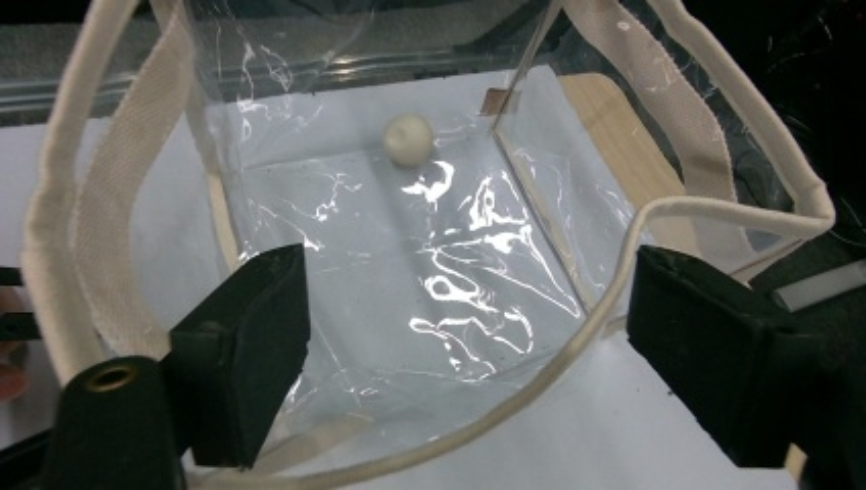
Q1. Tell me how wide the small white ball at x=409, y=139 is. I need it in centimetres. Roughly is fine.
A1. Just about 4 cm.

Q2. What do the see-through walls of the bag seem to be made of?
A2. They seem to be made of clear, flexible plastic.

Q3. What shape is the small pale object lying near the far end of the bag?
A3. Round, like a ball

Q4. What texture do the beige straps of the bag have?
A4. They have a woven, fabric-like texture.

